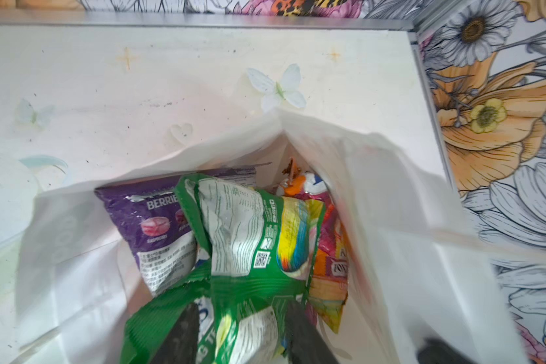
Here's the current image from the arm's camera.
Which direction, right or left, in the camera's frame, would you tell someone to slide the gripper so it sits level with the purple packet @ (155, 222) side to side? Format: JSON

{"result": "left"}

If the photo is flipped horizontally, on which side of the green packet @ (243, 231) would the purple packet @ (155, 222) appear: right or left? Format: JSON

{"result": "right"}

